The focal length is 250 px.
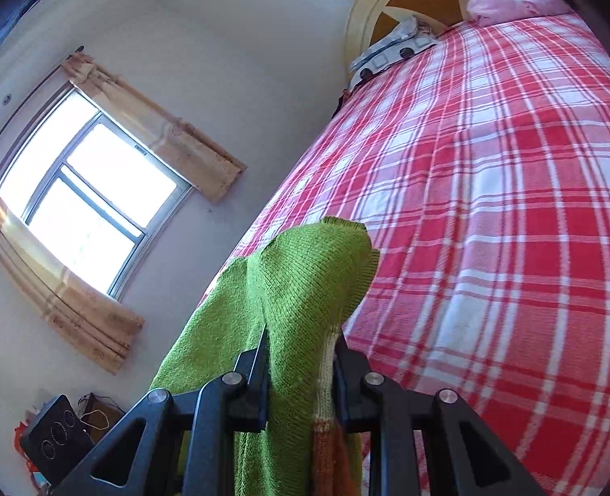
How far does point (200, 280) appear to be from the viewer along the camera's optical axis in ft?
4.76

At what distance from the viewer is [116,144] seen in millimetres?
1233

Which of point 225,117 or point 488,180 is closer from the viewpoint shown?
point 488,180

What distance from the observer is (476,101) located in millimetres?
287

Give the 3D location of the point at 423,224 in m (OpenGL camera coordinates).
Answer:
(0.130, 0.027, -0.249)

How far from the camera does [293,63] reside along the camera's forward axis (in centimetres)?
158.3

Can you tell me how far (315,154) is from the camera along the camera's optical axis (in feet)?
2.64

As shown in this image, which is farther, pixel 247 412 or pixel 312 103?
pixel 312 103

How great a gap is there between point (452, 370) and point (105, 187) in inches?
71.71

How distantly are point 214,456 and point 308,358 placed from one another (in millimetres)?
51

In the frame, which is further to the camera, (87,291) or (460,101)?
(87,291)

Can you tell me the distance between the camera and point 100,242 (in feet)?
3.87

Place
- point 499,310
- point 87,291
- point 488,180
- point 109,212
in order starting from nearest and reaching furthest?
point 499,310
point 488,180
point 87,291
point 109,212

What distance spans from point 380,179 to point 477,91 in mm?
273

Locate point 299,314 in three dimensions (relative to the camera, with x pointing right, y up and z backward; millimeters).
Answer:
(-2, -26, -96)

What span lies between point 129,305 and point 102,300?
0.623 feet

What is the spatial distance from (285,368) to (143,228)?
1.59 meters

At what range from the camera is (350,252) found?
0.399ft

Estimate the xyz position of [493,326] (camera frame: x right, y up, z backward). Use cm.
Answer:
(13.2, -5.2, -13.0)

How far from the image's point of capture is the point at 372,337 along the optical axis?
21.3 cm

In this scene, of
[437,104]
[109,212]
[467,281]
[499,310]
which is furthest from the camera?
[109,212]

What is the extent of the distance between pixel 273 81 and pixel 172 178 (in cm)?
115.2

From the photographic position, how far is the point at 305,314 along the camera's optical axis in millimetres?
96
